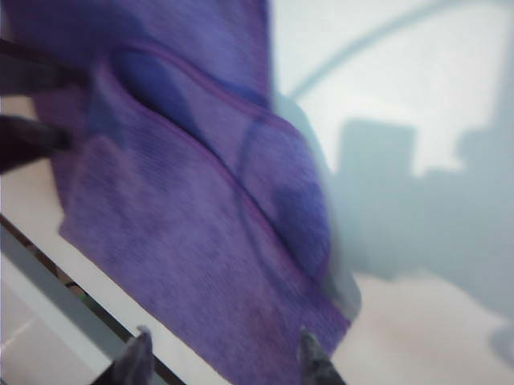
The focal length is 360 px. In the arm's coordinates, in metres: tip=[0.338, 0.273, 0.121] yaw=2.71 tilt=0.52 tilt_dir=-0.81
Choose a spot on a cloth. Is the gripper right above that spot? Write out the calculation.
Cloth: pixel (201, 201)
Where the gripper would land: (314, 237)
Error right in the image ≈ -0.057 m
Error up in the image ≈ 0.004 m
Image right, in the arm's axes = (cos(yaw), sin(yaw)) = (cos(2.71), sin(2.71)) = (-0.908, 0.418)
Image up, in the arm's axes = (-sin(yaw), cos(yaw)) = (-0.418, -0.908)
Move = error right · image right + error up · image up = -0.057 · (-0.908, 0.418) + 0.004 · (-0.418, -0.908) = (0.050, -0.027) m
Target = tip + move = (0.338, 0.273) + (0.050, -0.027) = (0.388, 0.246) m
Distance to move = √(0.050² + (-0.027)²) = 0.057 m
Lined up (within 0.02 m)? 0.057 ≥ 0.02, so no
